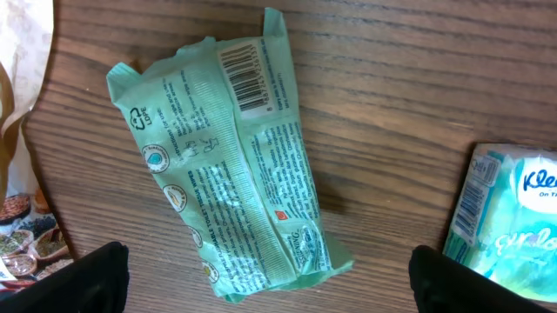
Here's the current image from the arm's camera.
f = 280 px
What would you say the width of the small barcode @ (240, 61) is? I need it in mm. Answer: Approximately 14 millimetres.
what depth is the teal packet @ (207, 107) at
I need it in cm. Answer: Approximately 10.9 centimetres.
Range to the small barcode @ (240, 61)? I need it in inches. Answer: Approximately 4.2 inches.
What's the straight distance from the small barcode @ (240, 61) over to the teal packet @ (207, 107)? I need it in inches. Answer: Approximately 0.9 inches.
